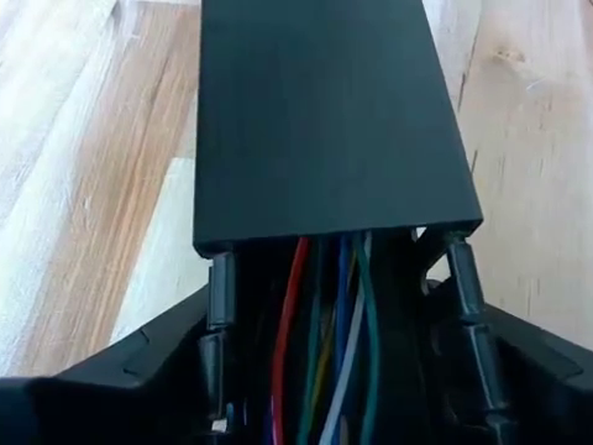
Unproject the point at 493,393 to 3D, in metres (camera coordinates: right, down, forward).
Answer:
(0.034, 0.029, 0.068)

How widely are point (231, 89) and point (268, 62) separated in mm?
11

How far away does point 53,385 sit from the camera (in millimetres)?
36

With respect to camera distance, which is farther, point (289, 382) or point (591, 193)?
point (591, 193)

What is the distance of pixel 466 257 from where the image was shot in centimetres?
7.7

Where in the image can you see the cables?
[313,334]

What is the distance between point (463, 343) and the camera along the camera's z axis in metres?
0.075

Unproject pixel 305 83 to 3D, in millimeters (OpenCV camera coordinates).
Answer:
(2, -31, 88)

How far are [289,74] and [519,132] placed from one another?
0.120 metres

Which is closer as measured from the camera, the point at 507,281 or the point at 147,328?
the point at 147,328

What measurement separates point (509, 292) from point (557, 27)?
0.430ft

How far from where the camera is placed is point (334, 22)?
95mm

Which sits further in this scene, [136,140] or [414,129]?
[136,140]

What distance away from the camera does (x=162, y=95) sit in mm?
177

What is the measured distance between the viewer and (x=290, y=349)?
0.091 m

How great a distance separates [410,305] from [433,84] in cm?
5.1

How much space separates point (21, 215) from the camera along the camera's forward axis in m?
0.159

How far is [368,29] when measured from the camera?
0.308 ft
